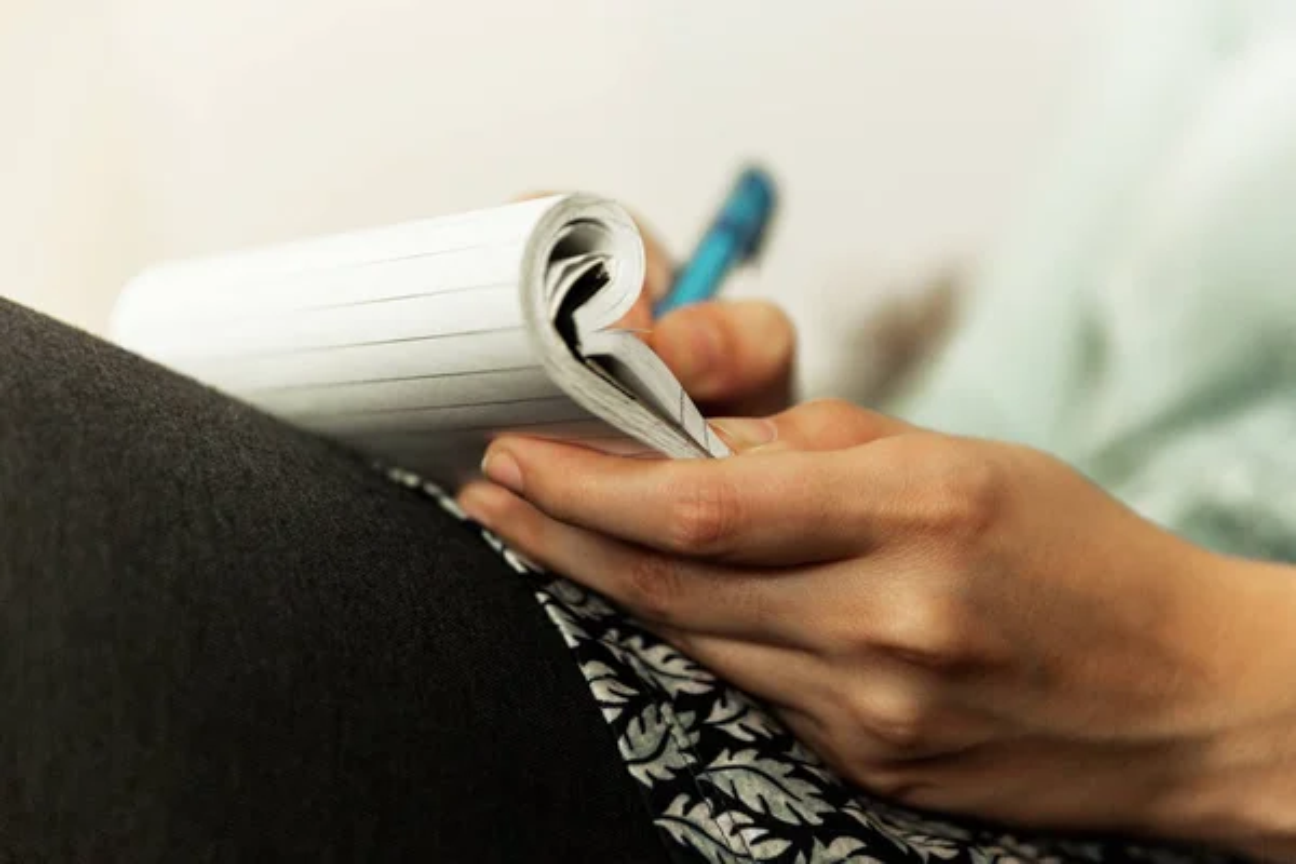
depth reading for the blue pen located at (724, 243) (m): 0.46
